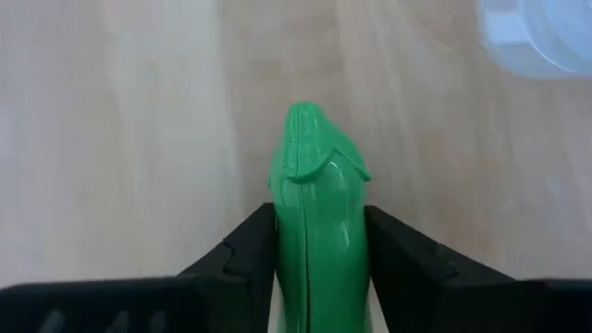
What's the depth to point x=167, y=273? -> 12 centimetres
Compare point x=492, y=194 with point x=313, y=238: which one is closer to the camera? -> point x=313, y=238
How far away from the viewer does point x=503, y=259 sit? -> 11 centimetres
